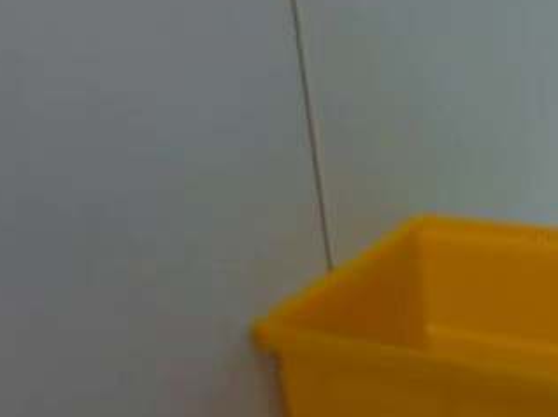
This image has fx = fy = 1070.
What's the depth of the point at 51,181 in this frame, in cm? Maybe 36.5 centimeters.
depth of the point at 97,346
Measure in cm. Around 38.8 centimeters.
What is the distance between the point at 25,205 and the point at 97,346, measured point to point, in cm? That's roughly 6.1 centimeters.
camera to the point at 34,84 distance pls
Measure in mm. The depth is 356 millimeters.
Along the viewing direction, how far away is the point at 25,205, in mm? Approximately 358 millimeters.
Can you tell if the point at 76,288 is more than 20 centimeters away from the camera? Yes
